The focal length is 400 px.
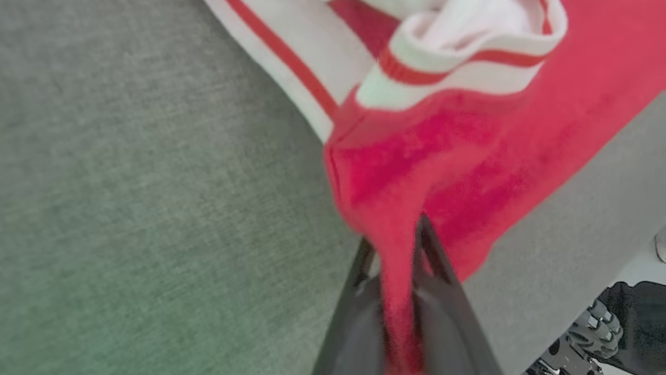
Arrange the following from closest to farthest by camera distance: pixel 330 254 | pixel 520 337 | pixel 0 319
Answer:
1. pixel 0 319
2. pixel 330 254
3. pixel 520 337

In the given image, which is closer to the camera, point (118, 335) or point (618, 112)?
point (118, 335)

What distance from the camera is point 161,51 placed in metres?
0.12

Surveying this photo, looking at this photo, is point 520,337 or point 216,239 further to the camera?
point 520,337

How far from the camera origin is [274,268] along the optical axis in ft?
0.45

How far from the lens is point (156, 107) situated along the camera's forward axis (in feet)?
0.40

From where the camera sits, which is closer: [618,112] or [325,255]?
[325,255]

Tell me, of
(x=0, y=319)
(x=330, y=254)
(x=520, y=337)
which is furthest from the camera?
(x=520, y=337)

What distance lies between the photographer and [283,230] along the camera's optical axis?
0.14 m

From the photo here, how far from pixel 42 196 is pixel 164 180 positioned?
0.03m

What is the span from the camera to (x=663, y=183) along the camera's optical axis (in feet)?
0.84

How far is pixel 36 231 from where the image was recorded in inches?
4.39

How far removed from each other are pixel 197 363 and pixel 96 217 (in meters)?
0.05

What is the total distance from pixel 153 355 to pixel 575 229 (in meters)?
0.20

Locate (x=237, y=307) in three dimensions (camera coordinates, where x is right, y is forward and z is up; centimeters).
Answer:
(-2.8, 13.1, -3.6)

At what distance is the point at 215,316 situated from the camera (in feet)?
0.42

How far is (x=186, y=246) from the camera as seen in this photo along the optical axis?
125 millimetres

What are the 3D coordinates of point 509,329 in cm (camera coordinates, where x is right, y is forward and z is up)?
(8.6, 19.0, -7.0)

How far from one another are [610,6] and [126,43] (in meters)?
0.24

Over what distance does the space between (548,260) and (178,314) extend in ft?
0.57

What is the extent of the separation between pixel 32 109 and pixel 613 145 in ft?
0.89

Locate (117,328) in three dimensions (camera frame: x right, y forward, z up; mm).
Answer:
(-56, 119, -37)

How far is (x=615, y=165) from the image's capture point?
0.739 feet
